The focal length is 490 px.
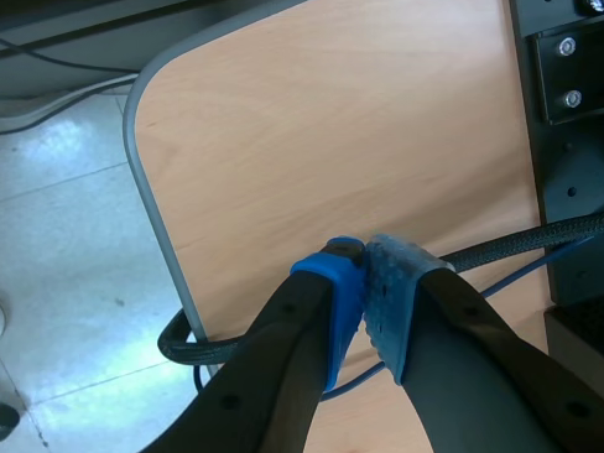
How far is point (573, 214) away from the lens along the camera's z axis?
1.036 feet

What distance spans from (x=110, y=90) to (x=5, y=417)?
0.783 metres

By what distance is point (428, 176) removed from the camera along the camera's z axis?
1.009 ft

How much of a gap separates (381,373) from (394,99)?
0.185 m

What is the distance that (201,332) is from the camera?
319 millimetres

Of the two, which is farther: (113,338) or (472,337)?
(113,338)

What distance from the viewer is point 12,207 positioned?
103.5 cm

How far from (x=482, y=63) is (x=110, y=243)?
946 millimetres

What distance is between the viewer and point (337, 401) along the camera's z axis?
34.1 cm

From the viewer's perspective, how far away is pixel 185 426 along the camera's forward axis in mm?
64

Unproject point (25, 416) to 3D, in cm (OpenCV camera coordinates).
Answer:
(-65.5, 45.1, 115.5)

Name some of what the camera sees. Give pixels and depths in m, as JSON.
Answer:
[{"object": "wooden desktop", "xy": [331, 120], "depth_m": 0.294}]

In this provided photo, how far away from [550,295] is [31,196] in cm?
102.2

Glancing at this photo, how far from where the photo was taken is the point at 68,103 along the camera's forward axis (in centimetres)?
99.1

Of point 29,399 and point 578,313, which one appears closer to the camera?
point 578,313

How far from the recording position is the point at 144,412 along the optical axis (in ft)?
3.863

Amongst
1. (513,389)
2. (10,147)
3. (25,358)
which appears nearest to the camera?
(513,389)

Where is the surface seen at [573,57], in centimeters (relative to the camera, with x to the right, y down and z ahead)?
(15.8, -9.9, 27.9)
